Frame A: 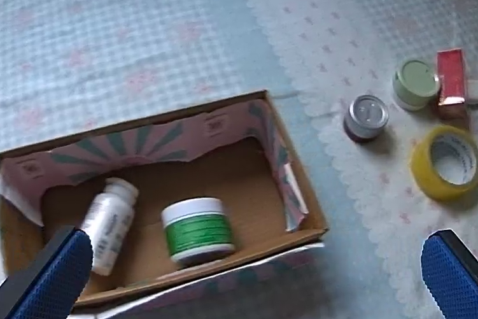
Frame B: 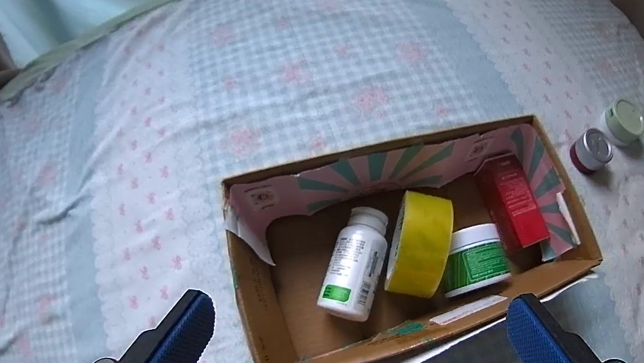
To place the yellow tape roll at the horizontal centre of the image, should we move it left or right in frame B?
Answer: left
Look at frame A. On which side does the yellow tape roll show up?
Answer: right
